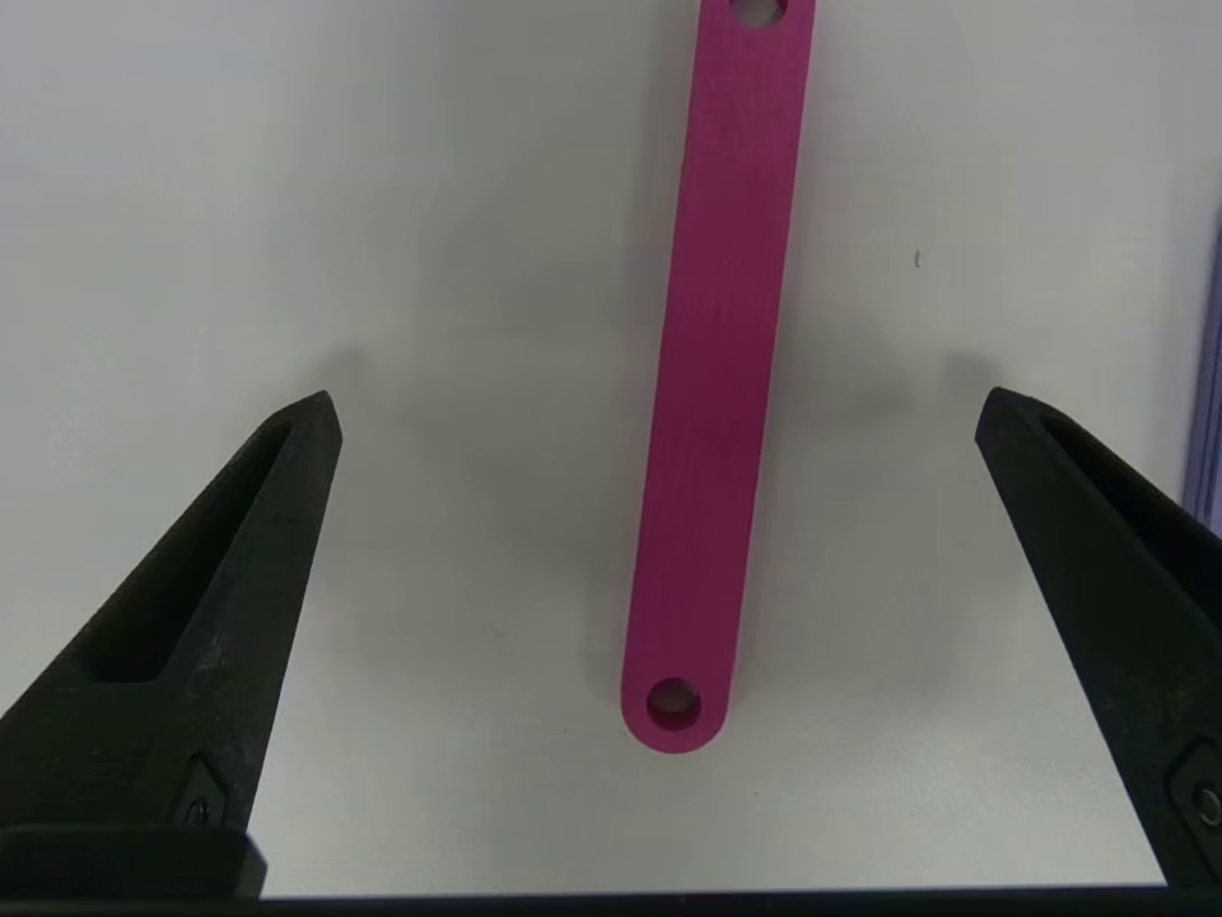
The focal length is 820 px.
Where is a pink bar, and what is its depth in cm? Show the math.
Position in the image: (738, 173)
Opposite edges: (660, 366), (769, 379)
Span in the image = √((769 - 660)² + (379 - 366)²) = 110 px
Physical span ≈ 1.7 cm
Depth = focal length · physical span / span in the image = 820 · 1.7 / 110 = 12.7 cm
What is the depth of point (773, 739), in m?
0.143
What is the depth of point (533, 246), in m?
0.140
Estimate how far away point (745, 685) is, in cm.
14.2
